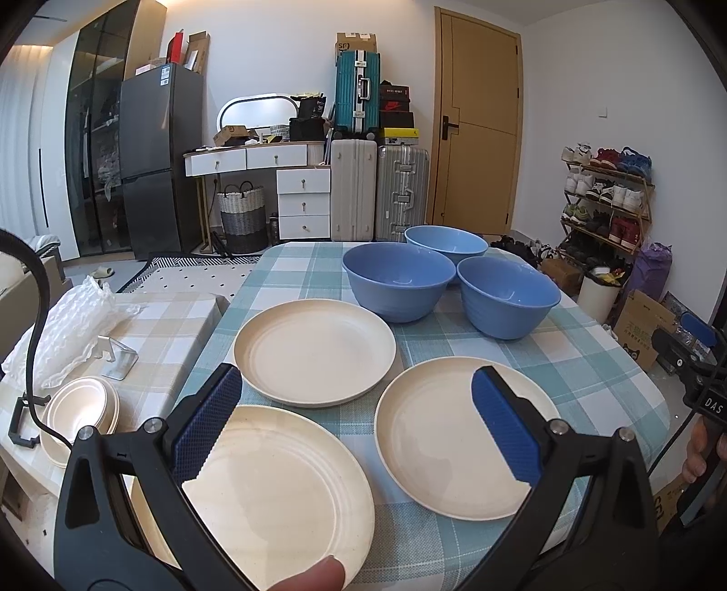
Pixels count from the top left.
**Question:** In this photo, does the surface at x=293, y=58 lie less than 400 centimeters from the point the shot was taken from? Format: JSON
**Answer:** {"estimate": true}

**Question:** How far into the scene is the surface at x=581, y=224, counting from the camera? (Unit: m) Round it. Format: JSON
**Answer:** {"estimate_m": 1.67}

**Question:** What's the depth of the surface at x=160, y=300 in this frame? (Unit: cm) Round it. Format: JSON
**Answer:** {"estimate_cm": 72}

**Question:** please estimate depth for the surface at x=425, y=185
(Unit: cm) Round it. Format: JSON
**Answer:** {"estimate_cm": 219}

